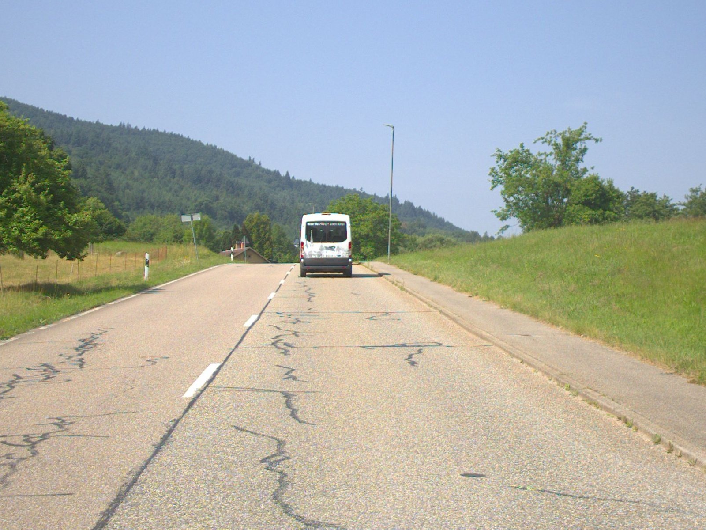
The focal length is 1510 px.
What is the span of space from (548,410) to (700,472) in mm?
3835

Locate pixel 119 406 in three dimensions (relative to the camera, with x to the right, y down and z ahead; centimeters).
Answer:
(-222, 133, 1441)

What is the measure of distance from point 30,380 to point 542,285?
18.1 metres

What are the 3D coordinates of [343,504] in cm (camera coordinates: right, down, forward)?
(-6, 140, 893)

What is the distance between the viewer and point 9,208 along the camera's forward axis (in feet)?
132

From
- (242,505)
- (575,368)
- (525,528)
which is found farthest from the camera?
(575,368)

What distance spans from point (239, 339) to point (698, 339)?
276 inches

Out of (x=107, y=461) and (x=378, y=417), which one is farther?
(x=378, y=417)

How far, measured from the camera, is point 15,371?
61.9ft

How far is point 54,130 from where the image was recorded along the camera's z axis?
43332 millimetres

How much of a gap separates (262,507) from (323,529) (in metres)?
0.77

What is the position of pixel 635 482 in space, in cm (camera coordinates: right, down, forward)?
(184, 141, 988)

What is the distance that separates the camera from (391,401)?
1470 cm

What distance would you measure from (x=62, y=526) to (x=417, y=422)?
5.24m

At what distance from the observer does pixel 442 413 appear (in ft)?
45.1

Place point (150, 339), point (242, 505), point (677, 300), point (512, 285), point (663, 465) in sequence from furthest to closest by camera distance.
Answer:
point (512, 285) → point (677, 300) → point (150, 339) → point (663, 465) → point (242, 505)

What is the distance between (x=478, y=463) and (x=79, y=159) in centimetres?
3321

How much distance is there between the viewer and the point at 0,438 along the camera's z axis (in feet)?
40.2

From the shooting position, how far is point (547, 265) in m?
37.8

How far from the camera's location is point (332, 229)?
57118 millimetres

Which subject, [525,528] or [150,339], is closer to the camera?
[525,528]

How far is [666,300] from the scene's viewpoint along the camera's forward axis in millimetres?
26032

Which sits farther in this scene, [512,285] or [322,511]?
[512,285]
